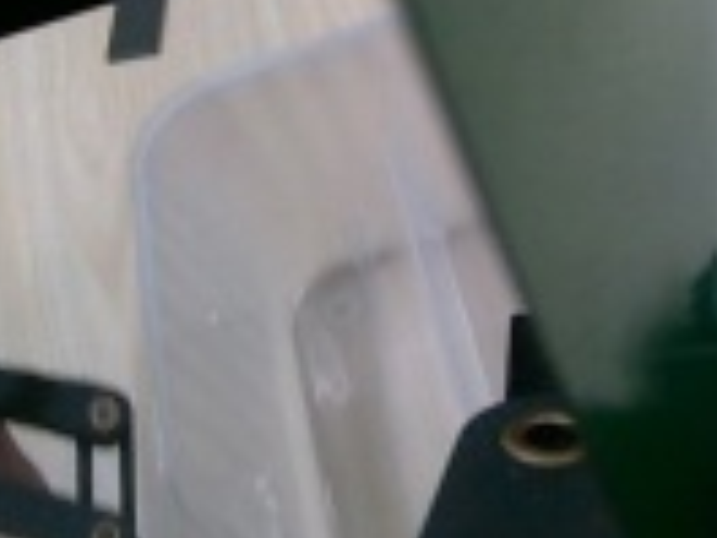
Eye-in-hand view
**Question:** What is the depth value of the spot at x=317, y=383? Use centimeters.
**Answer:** 38.6 centimeters

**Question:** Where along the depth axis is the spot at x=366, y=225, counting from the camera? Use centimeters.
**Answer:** 39.5 centimeters

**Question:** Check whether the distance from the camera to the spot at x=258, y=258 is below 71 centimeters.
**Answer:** Yes

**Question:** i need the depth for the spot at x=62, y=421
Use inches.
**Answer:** 9.3 inches

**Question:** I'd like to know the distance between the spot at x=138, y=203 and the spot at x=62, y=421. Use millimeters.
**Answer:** 95 millimeters

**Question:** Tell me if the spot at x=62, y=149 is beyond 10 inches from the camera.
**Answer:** Yes

